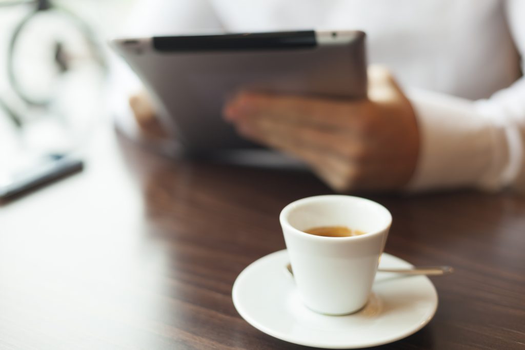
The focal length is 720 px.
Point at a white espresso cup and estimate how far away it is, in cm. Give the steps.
Position in the image: (335, 257)
Edge pixels: (334, 313), (336, 195)
Apparent size = sqrt((336 - 334)^2 + (313 - 195)^2) = 118 px
Real size: about 6.5 cm
Depth = focal length * real size / apparent size = 720 * 6.5 / 118 = 39.7 cm
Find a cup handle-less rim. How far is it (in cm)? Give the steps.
Position in the image: (328, 197)
Edge pixels: (280, 214), (391, 222)
Apparent size = sqrt((391 - 280)^2 + (222 - 214)^2) = 111 px
Real size: about 6.3 cm
Depth = focal length * real size / apparent size = 720 * 6.3 / 111 = 40.9 cm
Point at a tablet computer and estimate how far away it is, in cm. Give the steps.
Position in the image: (235, 70)
Edge pixels: (146, 87), (365, 60)
Apparent size = sqrt((365 - 146)^2 + (87 - 60)^2) = 221 px
Real size: about 17.1 cm
Depth = focal length * real size / apparent size = 720 * 17.1 / 221 = 55.7 cm
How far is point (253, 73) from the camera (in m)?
0.565
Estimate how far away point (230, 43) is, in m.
0.523
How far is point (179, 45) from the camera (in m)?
0.538
